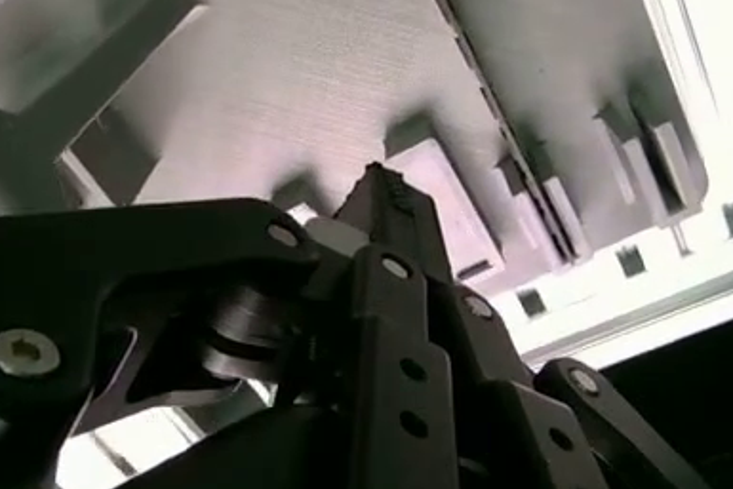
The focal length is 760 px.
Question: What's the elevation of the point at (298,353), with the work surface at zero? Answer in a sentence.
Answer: The point at (298,353) is 5.7 in above the work surface.

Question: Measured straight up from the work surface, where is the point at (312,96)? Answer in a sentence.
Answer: Measured up from the work surface, the point at (312,96) is at 0.0 in.

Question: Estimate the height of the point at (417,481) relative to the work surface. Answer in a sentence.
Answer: Relative to the work surface, the height of the point at (417,481) is 7.2 in.

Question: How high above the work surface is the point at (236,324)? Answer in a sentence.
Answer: Relative to the work surface, the height of the point at (236,324) is 5.7 in.

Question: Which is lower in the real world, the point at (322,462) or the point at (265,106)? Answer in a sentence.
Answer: Of the point at (322,462) and the point at (265,106), the point at (265,106) is lower.

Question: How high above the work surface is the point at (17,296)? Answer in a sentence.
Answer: The point at (17,296) is 6.7 in above the work surface.

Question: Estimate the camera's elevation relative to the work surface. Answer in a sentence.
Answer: The lens's height over the work surface is 9.3 in.

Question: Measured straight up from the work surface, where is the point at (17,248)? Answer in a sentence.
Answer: The point at (17,248) is 6.3 in above the work surface.

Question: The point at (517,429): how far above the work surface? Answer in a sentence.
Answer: The point at (517,429) is 6.5 in above the work surface.

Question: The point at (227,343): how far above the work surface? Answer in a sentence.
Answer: Relative to the work surface, the height of the point at (227,343) is 5.8 in.

